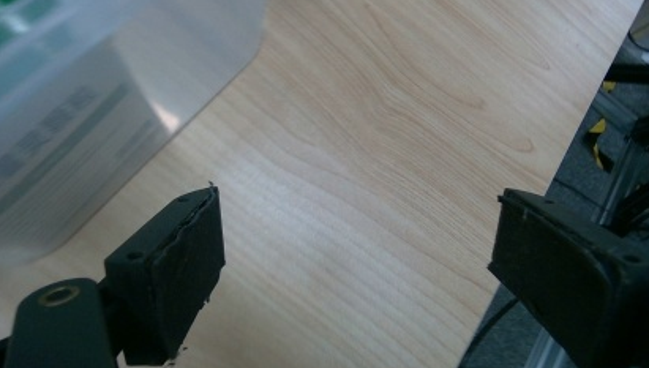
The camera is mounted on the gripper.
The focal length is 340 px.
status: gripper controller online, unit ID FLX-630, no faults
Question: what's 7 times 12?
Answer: 84

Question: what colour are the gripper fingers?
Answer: The gripper fingers are black.

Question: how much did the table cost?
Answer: I can't tell the table's price from a photo.

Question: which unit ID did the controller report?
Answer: FLX-630

Question: How much distance lies between the box located at 95,95 and the spot at pixel 142,274, point to point? No need to be exact.
Answer: That's roughly 0.07 m.

Question: What's the z-distance of the box located at 95,95 from the camera? No need to be exact.
Answer: Roughly 0.11 m from the viewpoint.

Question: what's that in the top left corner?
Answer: It's a translucent plastic container with something green inside.

